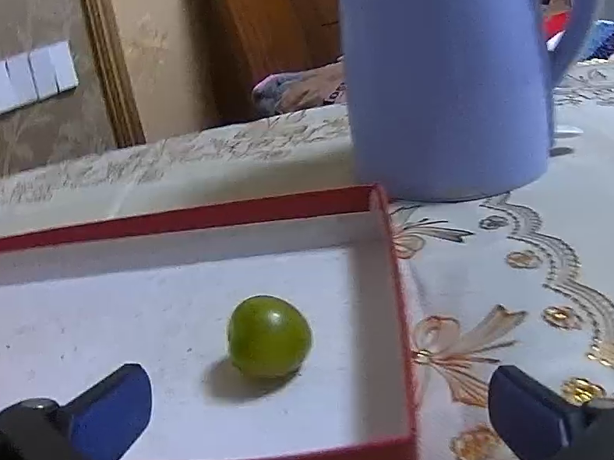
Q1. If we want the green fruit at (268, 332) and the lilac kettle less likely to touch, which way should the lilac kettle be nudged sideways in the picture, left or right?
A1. right

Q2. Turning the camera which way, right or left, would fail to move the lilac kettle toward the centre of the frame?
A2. left

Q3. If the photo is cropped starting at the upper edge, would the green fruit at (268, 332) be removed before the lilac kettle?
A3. no

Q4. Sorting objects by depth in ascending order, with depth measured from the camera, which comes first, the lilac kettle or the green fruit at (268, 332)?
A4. the green fruit

